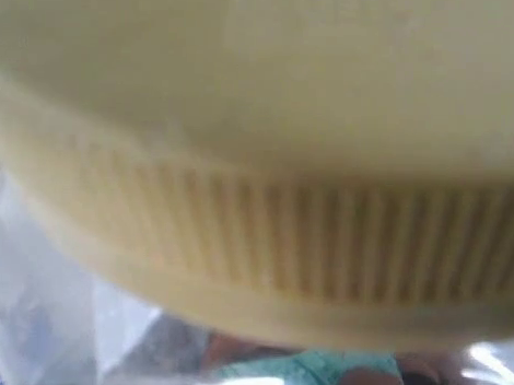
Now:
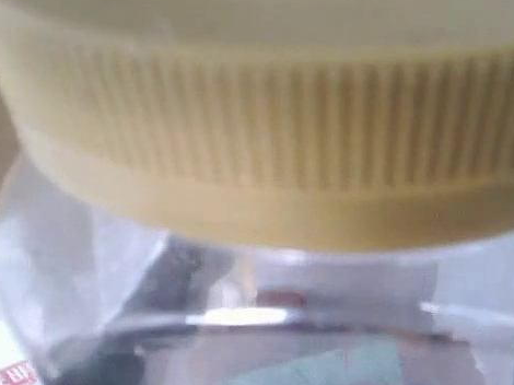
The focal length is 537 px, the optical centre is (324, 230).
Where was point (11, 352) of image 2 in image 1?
out of view
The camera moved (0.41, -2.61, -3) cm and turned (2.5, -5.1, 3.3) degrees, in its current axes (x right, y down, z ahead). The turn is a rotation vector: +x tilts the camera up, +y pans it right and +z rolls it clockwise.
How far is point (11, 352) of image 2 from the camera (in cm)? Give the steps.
In image 1: out of view, so can't triangulate
Depth by eye ≈ 15.8 cm
